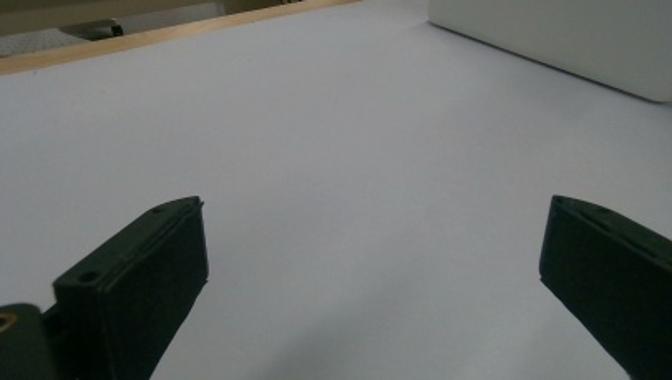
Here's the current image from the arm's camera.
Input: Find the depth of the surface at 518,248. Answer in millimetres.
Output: About 186 mm.
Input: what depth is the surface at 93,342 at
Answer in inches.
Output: About 2.3 in.
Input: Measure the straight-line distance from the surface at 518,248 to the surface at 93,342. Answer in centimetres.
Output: About 18.5 cm.
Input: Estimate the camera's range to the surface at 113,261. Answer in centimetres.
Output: About 6.2 cm.
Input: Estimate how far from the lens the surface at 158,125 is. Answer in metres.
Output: About 0.247 m.
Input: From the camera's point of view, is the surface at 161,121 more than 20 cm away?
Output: Yes.
